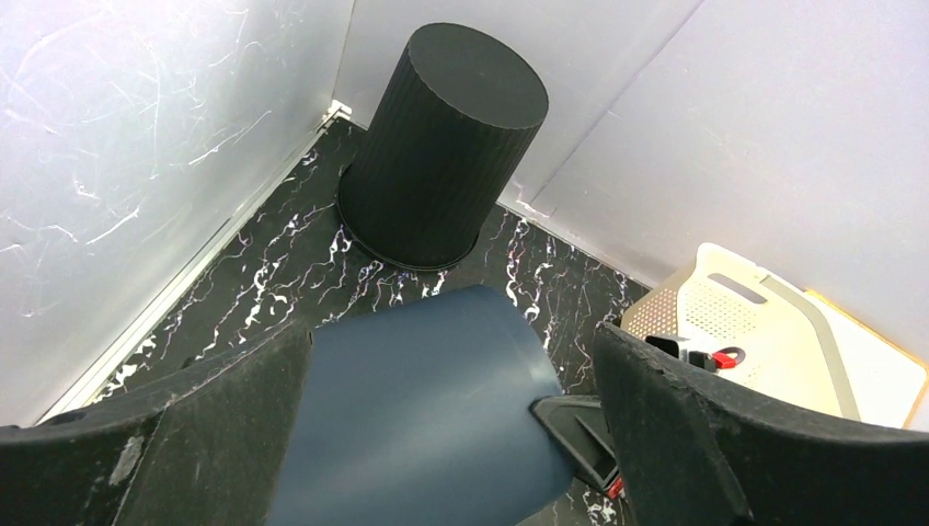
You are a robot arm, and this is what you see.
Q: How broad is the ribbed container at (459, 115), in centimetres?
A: Best guess: 18.4 centimetres.
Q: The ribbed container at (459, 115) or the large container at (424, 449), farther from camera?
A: The ribbed container is further away.
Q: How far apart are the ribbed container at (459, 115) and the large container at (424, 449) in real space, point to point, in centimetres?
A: 34.0 centimetres or so.
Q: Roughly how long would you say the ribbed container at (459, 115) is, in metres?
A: I'd say 0.330 metres.
